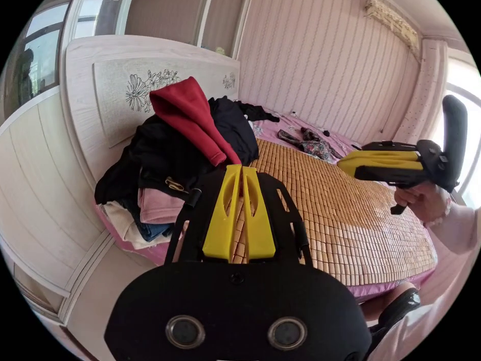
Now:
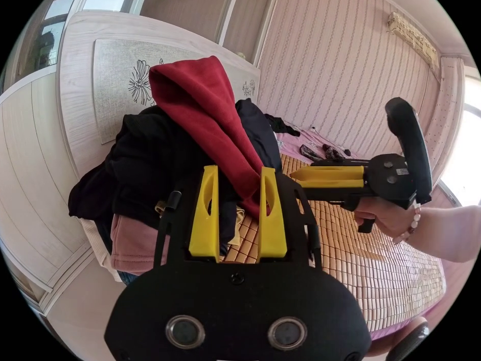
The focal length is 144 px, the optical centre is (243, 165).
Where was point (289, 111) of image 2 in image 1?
[270, 99]
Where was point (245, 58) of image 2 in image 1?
[223, 52]
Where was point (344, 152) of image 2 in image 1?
[323, 133]
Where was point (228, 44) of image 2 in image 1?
[207, 41]
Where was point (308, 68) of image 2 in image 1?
[285, 57]
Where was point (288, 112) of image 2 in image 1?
[269, 99]
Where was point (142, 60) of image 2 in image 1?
[134, 74]
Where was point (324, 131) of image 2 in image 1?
[304, 114]
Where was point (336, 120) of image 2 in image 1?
[315, 104]
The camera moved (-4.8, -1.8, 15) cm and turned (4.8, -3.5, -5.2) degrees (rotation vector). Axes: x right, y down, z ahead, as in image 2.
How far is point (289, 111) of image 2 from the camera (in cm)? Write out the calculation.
Match in image 1: (270, 99)
Lens distortion: small
With the camera's turn undone = (270, 99) rotated by (-4.8, 3.5, 5.2) degrees = (283, 115)
Parallax in x = 283 − 289 = -6 px, too small to triangulate
Estimated depth ≈ 197.2 cm
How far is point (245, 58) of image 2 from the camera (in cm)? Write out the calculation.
Match in image 1: (223, 52)
Lens distortion: too large to triangulate
Estimated depth ≈ 152.6 cm
